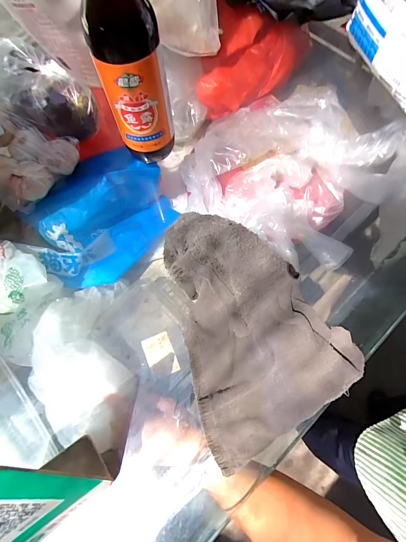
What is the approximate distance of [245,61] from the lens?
0.53 meters

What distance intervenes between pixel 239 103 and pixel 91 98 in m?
0.28

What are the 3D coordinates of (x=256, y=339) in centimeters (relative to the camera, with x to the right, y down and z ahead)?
(6.0, 7.6, 32.4)

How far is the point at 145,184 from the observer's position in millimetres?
509

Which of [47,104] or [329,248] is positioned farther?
[329,248]

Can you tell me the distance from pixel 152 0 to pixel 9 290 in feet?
1.48

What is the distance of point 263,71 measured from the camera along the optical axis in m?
0.55

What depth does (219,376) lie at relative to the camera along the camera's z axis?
0.33m

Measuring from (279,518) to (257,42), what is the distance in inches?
28.30

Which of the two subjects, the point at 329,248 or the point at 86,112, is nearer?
the point at 86,112

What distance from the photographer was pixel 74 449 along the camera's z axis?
312 mm

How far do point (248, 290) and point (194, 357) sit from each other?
10.1 centimetres

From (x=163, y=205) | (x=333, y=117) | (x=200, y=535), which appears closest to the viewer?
(x=200, y=535)

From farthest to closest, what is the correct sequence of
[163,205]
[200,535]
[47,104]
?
[163,205] → [47,104] → [200,535]

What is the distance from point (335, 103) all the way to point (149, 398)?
53.8 cm

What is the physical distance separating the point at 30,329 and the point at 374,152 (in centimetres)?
60.1

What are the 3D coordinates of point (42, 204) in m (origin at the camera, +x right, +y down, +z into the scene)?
(-0.235, -0.097, 0.429)

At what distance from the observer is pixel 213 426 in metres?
0.32

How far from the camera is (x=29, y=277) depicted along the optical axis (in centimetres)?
40.1

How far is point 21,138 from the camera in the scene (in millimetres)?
419

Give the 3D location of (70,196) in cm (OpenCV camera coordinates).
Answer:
(-20.0, -11.2, 44.2)

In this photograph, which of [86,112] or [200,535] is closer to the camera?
[200,535]

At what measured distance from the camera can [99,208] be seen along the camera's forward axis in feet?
1.53
